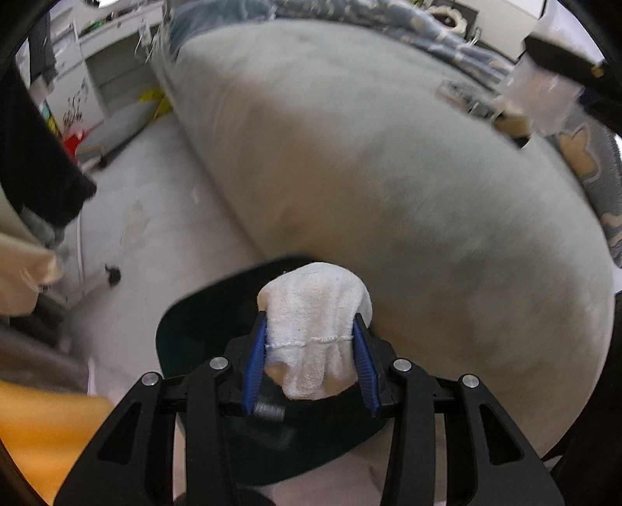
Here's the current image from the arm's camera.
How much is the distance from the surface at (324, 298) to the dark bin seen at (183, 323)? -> roughly 0.18 metres
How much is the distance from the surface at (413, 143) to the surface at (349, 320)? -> roughly 0.14 metres
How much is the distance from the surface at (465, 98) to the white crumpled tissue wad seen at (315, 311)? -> roughly 0.27 metres
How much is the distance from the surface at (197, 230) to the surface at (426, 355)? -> roughly 0.61 metres
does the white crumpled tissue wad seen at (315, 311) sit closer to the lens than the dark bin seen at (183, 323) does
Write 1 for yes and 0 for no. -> 1
